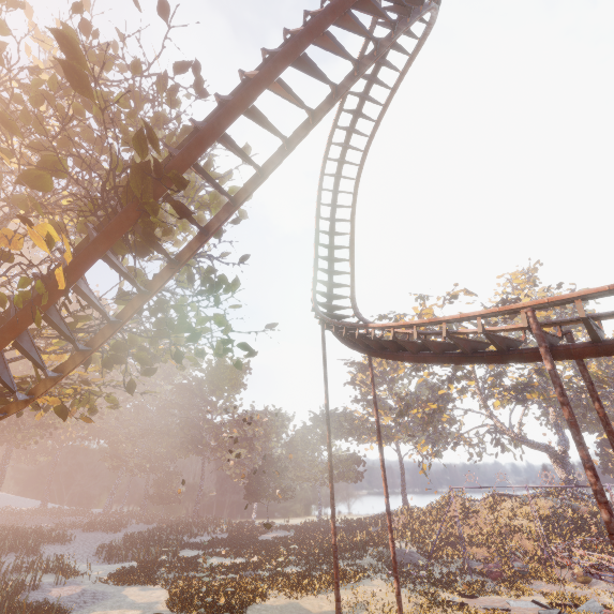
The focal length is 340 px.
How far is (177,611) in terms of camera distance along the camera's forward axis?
17235 mm

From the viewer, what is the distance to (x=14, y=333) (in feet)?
22.9

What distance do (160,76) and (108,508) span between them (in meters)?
80.6

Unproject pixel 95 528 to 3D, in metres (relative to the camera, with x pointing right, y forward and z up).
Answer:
(-29.80, 48.61, -31.02)

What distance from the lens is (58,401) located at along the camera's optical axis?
43.3 ft

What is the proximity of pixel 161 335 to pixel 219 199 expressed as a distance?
20.0ft

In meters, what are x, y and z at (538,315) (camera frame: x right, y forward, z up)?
(31.23, 47.70, -1.00)

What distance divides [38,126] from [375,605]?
24863mm

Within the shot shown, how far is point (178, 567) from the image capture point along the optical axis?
2593 cm

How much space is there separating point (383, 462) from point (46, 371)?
11.2 metres

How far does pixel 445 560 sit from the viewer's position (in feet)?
106

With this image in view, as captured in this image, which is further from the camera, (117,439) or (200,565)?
(117,439)

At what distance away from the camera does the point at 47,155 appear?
20.8 feet

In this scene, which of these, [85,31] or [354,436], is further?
[354,436]

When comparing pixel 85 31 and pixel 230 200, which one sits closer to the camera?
pixel 230 200

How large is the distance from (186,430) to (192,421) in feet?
6.54

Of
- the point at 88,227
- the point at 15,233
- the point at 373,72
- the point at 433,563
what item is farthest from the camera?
the point at 433,563

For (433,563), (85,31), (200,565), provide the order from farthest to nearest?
(433,563) → (200,565) → (85,31)

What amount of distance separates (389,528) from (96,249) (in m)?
12.6

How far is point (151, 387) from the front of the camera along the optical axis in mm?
74572

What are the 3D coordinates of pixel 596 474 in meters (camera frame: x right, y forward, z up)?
(4.81, 6.03, -2.77)

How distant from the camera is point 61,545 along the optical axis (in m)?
37.3

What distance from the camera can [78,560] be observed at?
32090mm
